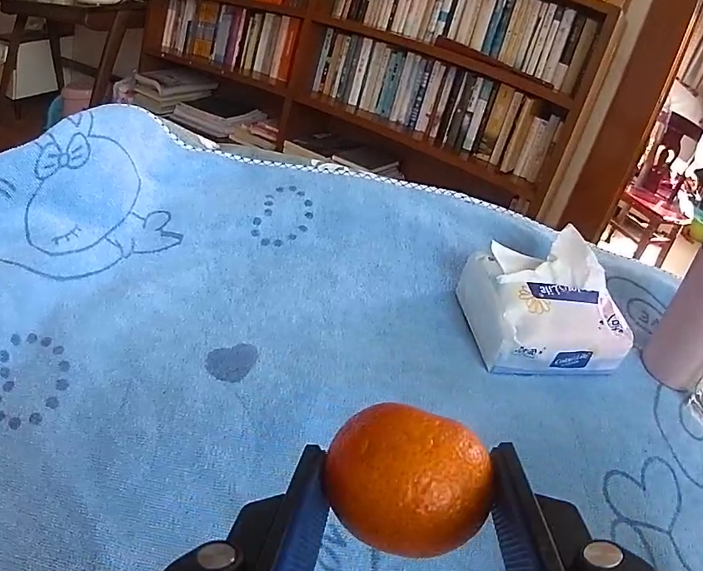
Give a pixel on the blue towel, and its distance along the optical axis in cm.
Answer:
(81,361), 26.9 cm

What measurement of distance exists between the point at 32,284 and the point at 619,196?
56.64 inches

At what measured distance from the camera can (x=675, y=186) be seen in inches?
106.90

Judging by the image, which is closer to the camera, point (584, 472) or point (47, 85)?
point (584, 472)

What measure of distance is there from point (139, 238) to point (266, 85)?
1320 millimetres

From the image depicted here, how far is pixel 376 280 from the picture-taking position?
0.40 m

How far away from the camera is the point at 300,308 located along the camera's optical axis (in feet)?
1.17

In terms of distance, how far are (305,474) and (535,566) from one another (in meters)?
0.05

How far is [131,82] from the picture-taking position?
1858mm

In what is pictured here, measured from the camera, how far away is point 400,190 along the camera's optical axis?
1.576ft

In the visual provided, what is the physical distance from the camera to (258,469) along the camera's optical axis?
25.0 cm

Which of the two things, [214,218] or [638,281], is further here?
[638,281]

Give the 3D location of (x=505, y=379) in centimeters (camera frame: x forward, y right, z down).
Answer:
(34.7, 10.8, 6.6)

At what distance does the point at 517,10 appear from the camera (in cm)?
111.7

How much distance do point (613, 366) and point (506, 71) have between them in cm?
99.3

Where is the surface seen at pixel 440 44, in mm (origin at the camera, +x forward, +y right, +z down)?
(1254, 221, -650)

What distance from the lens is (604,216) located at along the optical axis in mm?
1329

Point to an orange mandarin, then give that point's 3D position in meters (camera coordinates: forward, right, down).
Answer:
(408, 479), at (0.097, 0.011, 0.039)
